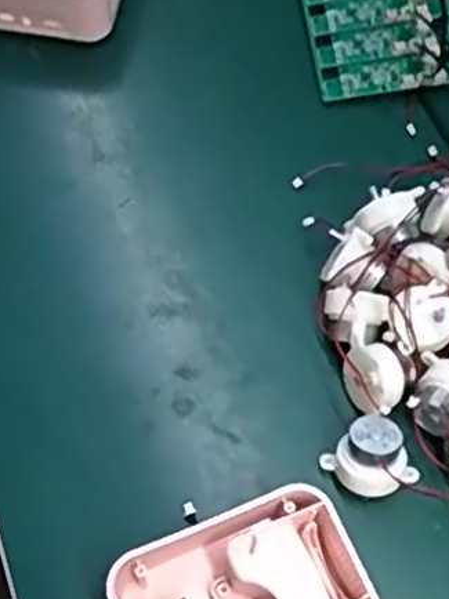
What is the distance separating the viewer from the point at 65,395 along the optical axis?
16.09 inches

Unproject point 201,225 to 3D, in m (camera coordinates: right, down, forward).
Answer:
(-0.013, -0.040, 0.465)

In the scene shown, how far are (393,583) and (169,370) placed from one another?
0.146 m

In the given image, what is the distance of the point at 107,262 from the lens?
44.5 centimetres

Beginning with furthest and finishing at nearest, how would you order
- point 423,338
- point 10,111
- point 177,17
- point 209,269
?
point 177,17
point 10,111
point 209,269
point 423,338

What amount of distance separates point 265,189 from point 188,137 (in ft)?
0.193

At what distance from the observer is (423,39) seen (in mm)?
501

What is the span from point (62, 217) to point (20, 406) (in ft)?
0.365

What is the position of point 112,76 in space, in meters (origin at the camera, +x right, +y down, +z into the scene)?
(-0.069, -0.136, 0.518)

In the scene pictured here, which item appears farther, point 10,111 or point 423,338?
point 10,111

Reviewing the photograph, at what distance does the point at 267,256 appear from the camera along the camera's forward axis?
0.446 m

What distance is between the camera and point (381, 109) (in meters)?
0.496

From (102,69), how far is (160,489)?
0.270 metres

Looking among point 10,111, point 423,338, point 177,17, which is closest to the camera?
point 423,338

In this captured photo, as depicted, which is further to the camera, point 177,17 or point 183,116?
point 177,17

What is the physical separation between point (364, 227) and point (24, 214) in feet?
0.597

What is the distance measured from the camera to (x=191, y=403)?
407 mm

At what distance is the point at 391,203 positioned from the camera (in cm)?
43.2

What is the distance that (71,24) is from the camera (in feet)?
1.638

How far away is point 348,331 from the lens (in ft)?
1.315

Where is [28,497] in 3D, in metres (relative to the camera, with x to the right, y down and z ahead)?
(-0.091, 0.092, 0.379)

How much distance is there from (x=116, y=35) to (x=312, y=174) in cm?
16.7

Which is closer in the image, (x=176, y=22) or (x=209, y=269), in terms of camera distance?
(x=209, y=269)
